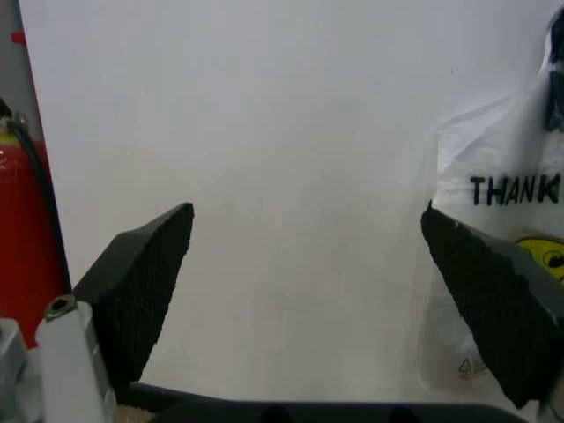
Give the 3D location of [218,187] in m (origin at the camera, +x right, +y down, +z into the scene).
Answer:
(-0.105, -0.033, 0.479)

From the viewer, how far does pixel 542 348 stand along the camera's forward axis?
7.4 centimetres

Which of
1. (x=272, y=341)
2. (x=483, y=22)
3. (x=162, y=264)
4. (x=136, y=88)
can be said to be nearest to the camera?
(x=162, y=264)

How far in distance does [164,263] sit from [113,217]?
1.610 feet

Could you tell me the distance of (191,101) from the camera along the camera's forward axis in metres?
0.449

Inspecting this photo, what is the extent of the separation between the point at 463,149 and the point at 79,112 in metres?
0.603

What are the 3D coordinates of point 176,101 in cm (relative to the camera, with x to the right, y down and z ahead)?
(-16.5, -13.3, 45.2)

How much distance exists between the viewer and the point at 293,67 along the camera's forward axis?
0.419 meters

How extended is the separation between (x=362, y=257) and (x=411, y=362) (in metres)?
0.172

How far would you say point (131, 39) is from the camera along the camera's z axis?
0.437 metres

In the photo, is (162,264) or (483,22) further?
(483,22)

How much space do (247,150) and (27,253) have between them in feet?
1.483

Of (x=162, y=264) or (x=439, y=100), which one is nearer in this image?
(x=162, y=264)

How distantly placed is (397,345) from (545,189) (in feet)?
0.913

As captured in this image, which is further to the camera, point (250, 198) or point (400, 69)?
point (250, 198)

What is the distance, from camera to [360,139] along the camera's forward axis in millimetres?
432

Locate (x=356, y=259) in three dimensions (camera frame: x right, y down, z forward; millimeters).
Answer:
(127, 57, 477)

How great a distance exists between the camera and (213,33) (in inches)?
16.56

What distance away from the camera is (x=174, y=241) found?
4.37 inches

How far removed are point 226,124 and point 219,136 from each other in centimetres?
1.8

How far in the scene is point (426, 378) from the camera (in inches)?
17.47

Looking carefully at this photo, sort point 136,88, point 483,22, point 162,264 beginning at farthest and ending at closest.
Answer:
point 136,88, point 483,22, point 162,264

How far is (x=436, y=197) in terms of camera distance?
0.407 meters
